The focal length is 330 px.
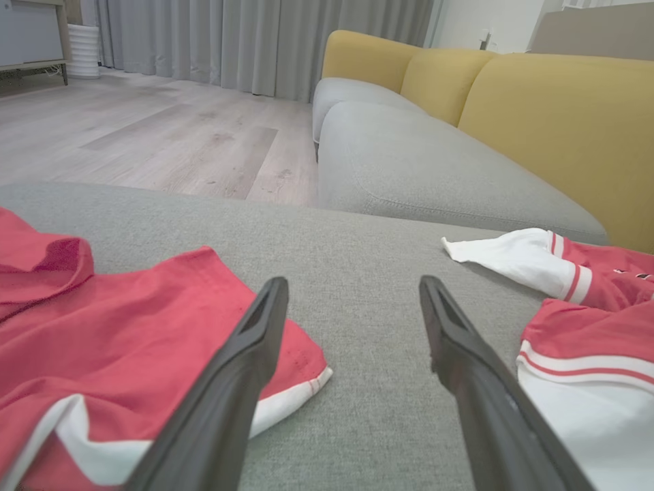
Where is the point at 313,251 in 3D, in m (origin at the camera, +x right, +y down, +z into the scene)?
(-0.011, 0.005, 0.282)

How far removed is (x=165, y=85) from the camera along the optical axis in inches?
114.64

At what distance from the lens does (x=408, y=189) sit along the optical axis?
0.577 meters

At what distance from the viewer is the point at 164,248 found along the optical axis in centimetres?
25.9

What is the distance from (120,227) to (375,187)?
0.407 metres

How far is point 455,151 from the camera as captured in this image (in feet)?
2.670

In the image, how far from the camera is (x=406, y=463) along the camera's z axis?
141mm

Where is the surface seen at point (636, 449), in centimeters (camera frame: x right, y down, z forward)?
(16.0, 10.6, 15.0)

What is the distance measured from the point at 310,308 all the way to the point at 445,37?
10.181 feet

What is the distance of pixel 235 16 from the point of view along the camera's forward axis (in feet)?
9.989

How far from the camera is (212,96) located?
9.304 ft

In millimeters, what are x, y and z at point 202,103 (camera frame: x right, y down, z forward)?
(-892, -1020, 2497)

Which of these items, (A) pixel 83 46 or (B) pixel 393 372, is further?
(A) pixel 83 46

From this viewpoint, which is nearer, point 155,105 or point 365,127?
point 365,127

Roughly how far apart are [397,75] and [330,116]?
150.0 centimetres

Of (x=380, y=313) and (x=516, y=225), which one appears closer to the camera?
(x=380, y=313)

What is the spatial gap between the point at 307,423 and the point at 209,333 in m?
0.069

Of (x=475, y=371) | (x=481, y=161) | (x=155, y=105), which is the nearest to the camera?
(x=475, y=371)

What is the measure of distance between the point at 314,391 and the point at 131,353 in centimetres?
9.3

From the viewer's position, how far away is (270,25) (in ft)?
10.085

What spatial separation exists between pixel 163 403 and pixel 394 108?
4.734 feet

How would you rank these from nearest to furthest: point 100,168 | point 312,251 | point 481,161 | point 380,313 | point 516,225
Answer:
point 380,313 < point 312,251 < point 516,225 < point 481,161 < point 100,168

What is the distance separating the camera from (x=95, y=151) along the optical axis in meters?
1.408
